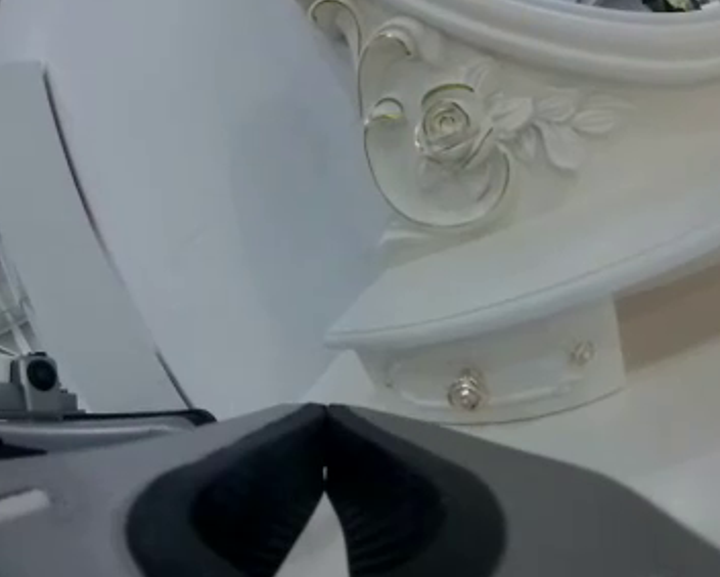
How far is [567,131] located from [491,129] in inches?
2.38

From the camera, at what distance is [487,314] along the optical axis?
0.150 meters

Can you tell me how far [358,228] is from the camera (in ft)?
1.162

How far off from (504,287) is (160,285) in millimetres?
709

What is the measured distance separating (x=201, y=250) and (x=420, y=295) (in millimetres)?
433

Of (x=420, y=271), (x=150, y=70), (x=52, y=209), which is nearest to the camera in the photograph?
(x=420, y=271)

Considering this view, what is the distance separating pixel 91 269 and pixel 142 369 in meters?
0.318

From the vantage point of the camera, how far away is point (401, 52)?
0.215 metres

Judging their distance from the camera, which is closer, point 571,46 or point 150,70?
point 571,46

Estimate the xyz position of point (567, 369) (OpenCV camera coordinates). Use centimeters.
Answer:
(11.6, 4.7, 15.7)

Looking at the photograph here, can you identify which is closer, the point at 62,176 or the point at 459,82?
the point at 459,82

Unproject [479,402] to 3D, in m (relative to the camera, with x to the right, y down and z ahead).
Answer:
(0.070, 0.066, 0.173)

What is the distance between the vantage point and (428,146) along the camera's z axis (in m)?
0.232

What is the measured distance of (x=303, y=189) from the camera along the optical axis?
14.31 inches

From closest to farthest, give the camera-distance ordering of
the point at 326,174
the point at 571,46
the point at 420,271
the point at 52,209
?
the point at 571,46 < the point at 420,271 < the point at 326,174 < the point at 52,209

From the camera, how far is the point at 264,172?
1.238ft

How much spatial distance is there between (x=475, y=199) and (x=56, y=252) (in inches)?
38.11

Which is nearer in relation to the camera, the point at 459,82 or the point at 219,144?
the point at 459,82

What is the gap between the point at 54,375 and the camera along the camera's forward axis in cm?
12.6

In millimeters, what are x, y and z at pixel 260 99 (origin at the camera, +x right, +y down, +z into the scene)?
(-123, -239, 333)

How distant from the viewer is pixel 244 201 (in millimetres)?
414

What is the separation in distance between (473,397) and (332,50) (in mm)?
343

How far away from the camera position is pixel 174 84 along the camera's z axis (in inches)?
14.85
